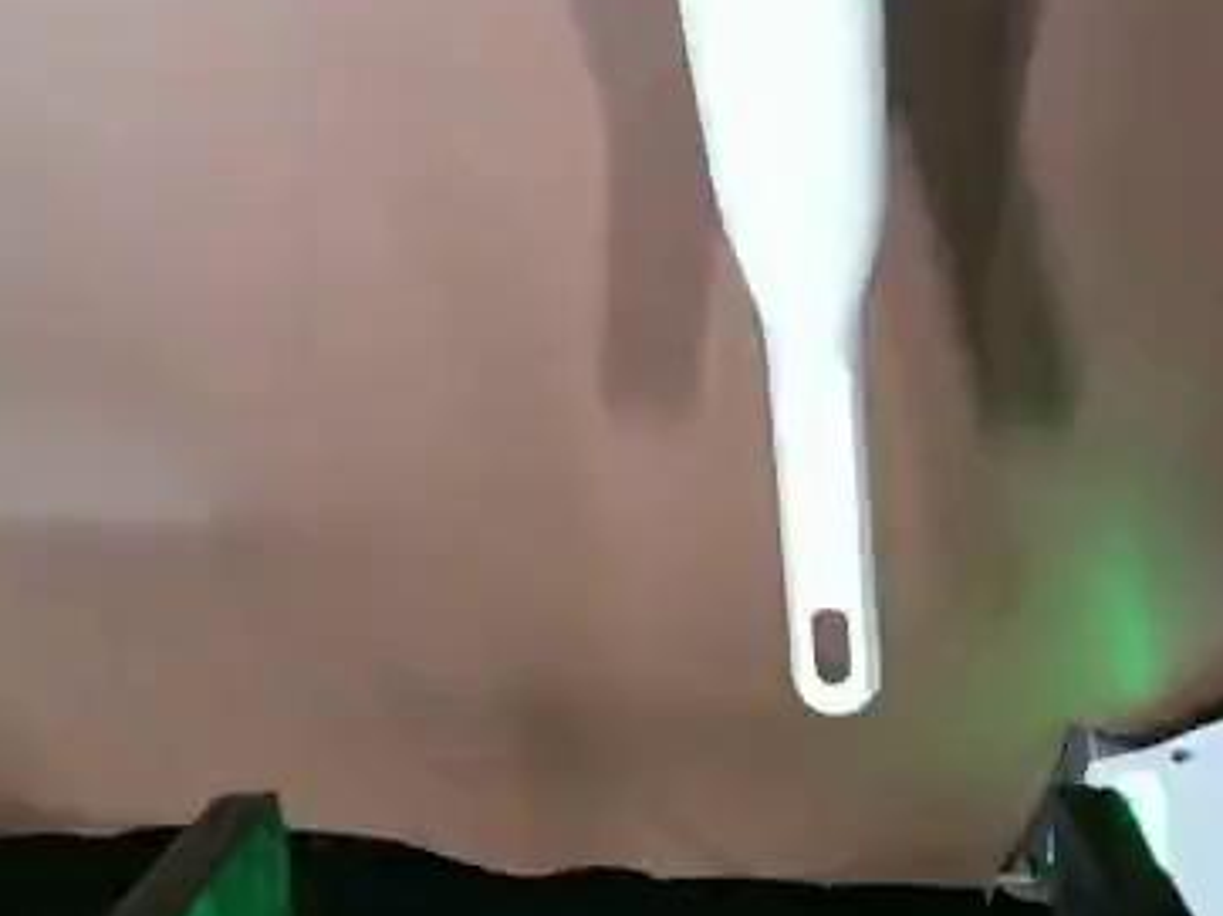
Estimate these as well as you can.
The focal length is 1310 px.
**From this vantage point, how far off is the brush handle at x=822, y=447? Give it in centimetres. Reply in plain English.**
Close to 32.0 centimetres.

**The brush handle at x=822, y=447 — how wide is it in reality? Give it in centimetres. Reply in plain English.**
That'd be about 2.2 centimetres.

